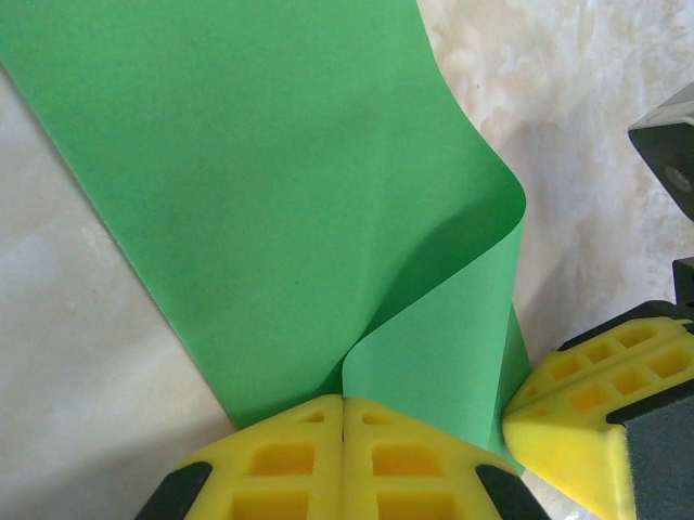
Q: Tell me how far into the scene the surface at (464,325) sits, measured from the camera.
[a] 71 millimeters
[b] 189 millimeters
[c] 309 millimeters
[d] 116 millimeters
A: [d] 116 millimeters
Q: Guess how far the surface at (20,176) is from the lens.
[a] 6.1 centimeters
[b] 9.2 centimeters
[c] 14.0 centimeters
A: [a] 6.1 centimeters
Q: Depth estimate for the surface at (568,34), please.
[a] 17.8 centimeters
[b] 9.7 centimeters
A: [a] 17.8 centimeters
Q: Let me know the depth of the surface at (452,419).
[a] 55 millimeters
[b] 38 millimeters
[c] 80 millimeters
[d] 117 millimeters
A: [d] 117 millimeters
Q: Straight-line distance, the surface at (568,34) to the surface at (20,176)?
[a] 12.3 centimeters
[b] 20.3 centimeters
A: [b] 20.3 centimeters
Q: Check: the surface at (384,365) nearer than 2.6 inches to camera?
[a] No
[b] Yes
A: [a] No
